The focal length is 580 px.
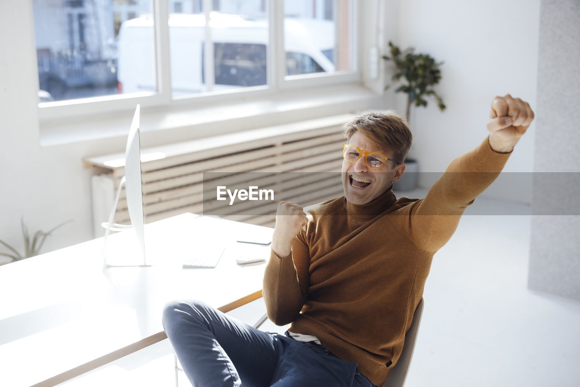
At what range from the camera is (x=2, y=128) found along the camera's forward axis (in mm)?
3000

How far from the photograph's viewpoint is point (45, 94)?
342cm

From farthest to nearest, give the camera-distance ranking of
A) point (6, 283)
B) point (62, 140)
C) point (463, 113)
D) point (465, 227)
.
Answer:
point (463, 113) > point (465, 227) > point (62, 140) > point (6, 283)

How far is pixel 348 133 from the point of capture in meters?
1.68

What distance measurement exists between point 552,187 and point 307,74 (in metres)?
2.65

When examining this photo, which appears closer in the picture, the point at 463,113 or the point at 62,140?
the point at 62,140

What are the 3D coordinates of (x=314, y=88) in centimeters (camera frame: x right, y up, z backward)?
(22, 94, -520)

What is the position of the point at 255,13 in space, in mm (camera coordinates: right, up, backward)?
(-270, 1419, -4562)

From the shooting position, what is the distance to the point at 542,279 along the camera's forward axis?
3.16 m

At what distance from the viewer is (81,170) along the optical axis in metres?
3.36

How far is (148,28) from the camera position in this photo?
3861mm

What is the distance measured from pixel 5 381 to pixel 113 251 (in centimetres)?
82

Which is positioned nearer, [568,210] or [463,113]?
[568,210]

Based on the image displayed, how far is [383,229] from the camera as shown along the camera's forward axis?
5.00ft

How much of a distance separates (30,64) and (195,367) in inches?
92.7

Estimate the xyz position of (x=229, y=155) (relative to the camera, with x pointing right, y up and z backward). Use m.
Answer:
(-0.41, 0.26, -3.91)

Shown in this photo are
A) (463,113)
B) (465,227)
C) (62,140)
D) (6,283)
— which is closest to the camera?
(6,283)

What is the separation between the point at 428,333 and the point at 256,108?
237 centimetres

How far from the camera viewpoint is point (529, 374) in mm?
2414

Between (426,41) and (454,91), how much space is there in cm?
54

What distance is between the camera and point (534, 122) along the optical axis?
14.6 feet

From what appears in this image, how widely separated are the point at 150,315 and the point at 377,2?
447cm

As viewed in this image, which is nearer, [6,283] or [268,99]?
[6,283]
